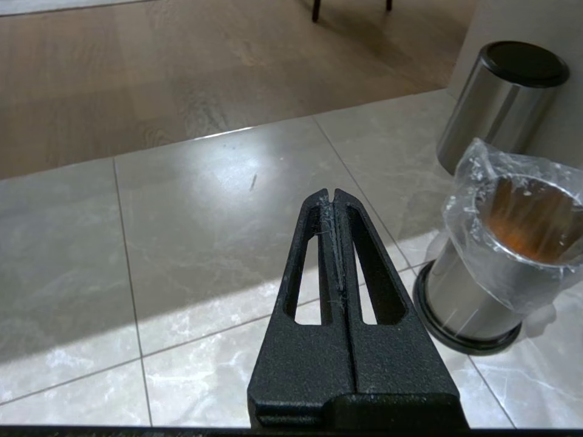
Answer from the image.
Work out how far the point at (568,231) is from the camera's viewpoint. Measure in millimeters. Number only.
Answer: 658
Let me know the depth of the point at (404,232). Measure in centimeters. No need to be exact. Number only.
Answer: 99
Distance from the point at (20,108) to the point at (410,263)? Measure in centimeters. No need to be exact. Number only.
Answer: 129
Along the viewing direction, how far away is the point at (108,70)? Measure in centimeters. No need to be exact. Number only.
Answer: 145
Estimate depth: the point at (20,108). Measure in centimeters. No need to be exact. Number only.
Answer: 129
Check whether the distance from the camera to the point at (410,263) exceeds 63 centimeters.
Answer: yes
